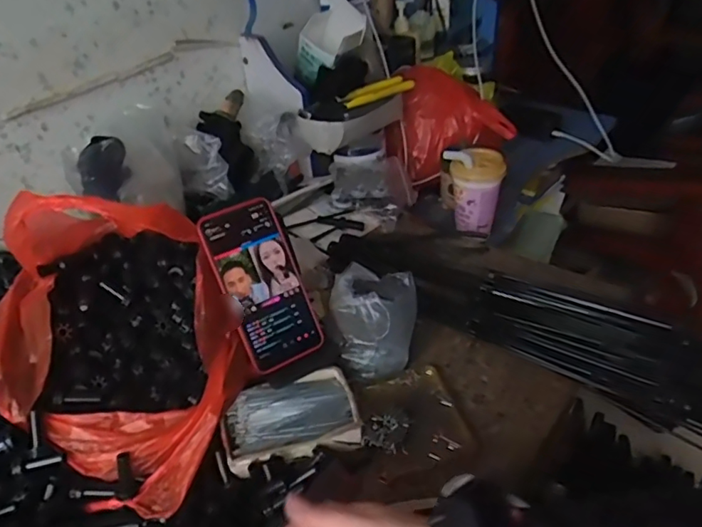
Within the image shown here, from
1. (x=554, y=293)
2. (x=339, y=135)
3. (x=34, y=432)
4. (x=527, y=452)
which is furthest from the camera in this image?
(x=339, y=135)

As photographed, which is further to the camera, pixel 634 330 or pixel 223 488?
pixel 634 330

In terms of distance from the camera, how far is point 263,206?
21.31 inches

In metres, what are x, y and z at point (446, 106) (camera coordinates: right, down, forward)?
(0.169, -0.279, 0.966)

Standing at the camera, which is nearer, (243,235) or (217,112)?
(243,235)

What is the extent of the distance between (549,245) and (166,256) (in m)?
0.817

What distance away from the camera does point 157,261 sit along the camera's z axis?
582 mm

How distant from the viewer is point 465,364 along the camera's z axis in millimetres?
603

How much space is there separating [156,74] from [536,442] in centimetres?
69.9

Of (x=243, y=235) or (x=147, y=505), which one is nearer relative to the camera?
(x=147, y=505)

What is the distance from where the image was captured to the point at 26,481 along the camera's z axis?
441 mm

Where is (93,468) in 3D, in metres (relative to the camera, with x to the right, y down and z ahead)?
(-0.215, 0.171, 0.455)

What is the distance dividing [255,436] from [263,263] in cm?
16.7

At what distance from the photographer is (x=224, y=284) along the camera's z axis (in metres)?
0.525

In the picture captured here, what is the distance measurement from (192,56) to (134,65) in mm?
97

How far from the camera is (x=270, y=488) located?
1.540 ft

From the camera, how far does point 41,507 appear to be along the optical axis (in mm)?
437

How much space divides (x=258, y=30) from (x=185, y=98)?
6.95 inches

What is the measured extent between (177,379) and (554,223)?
0.857m

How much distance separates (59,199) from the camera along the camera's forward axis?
470 mm

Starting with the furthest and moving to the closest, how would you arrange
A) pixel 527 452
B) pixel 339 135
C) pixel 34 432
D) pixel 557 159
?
1. pixel 557 159
2. pixel 339 135
3. pixel 527 452
4. pixel 34 432

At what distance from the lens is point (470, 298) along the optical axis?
0.681m

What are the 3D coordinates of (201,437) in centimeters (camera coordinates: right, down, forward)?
(-13.0, 15.2, 47.3)
